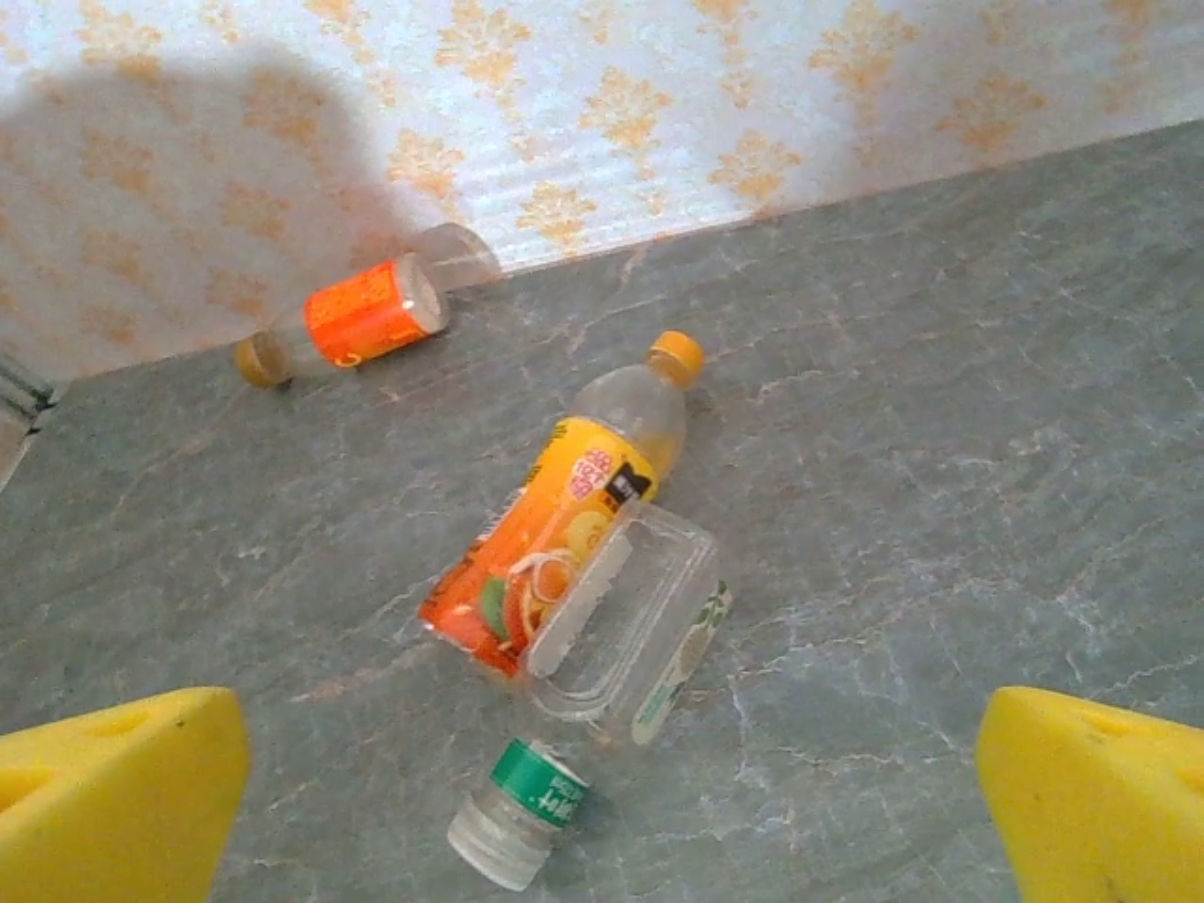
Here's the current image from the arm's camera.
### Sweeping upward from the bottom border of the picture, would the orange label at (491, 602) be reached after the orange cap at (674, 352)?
no

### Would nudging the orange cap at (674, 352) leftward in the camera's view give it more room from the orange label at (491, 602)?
no

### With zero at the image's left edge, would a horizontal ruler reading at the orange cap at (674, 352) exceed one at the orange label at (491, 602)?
yes

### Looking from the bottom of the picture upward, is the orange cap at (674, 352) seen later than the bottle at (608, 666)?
yes

